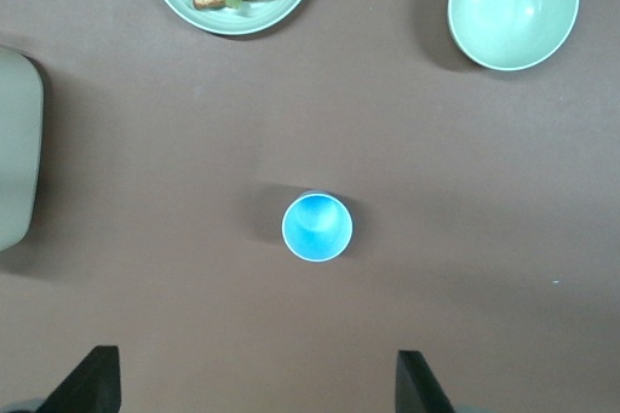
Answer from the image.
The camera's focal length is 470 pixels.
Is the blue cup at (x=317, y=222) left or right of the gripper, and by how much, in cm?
4.7 cm to the right
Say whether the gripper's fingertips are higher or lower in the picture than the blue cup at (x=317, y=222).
lower
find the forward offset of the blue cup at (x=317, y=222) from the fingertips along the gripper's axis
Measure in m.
approximately 0.431 m
